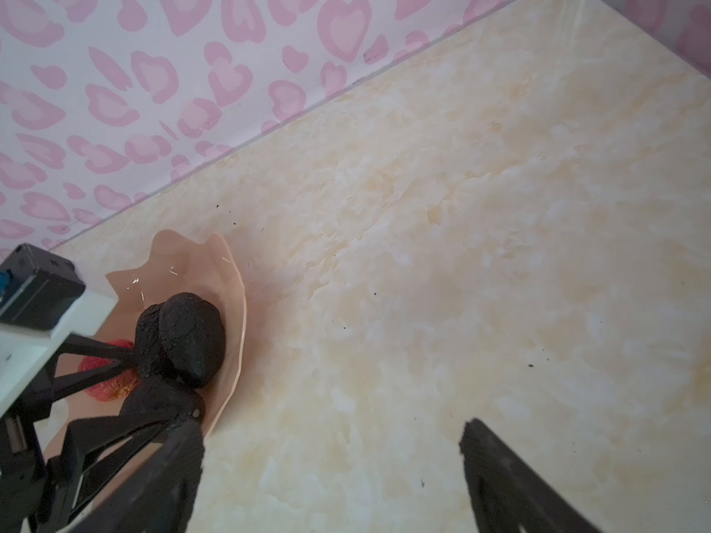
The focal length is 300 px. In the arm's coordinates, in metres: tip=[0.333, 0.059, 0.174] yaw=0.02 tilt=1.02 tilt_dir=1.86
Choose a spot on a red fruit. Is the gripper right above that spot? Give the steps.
Red fruit: at (125, 383)
Spot straight below the gripper: (414, 439)
Error right in the image ≈ -0.277 m
Error up in the image ≈ 0.050 m
Image right, in the arm's axes = (cos(yaw), sin(yaw)) = (cos(0.02), sin(0.02)) = (1.000, 0.020)
Image up, in the arm's axes = (-sin(yaw), cos(yaw)) = (-0.020, 1.000)
Move = error right * image right + error up * image up = -0.277 * (1.000, 0.020) + 0.050 * (-0.020, 1.000) = (-0.278, 0.044) m
New position = tip + move = (0.333, 0.059) + (-0.278, 0.044) = (0.055, 0.103) m
Distance to move = sqrt((-0.278)^2 + 0.044^2) = 0.281 m
Lined up (within 0.02 m)? 0.281 >= 0.02, so no
